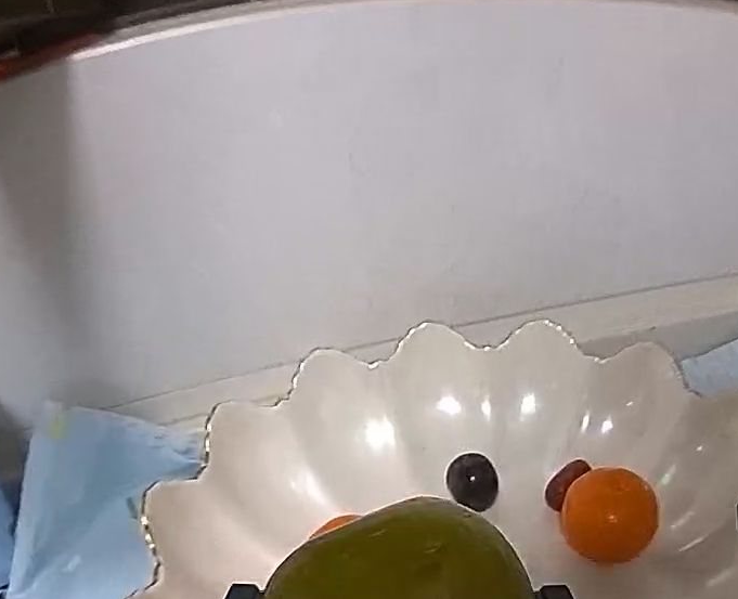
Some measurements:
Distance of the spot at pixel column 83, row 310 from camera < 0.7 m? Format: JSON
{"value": true}
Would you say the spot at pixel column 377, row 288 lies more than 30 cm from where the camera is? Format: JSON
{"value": true}
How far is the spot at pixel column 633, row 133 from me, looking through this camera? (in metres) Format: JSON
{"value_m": 0.355}
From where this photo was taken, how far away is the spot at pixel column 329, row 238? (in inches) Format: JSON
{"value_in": 13.4}
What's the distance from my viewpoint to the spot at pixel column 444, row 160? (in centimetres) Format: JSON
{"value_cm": 33.7}
